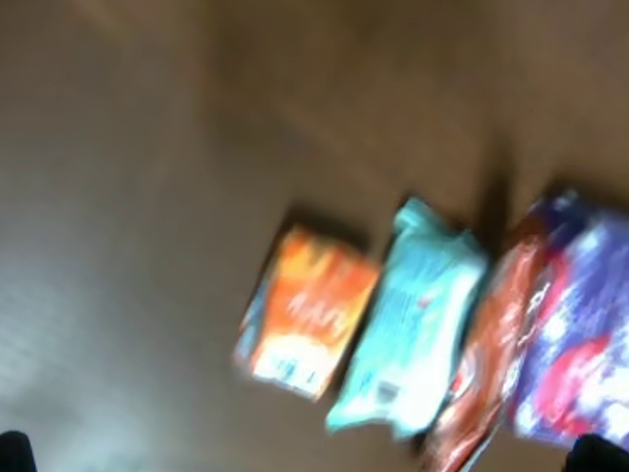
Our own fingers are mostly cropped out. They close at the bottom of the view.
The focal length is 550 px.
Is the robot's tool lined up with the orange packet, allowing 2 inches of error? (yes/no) no
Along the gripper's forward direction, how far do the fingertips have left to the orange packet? Along the gripper's pointing direction, the orange packet lies ahead of the fingertips by 6.7 inches.
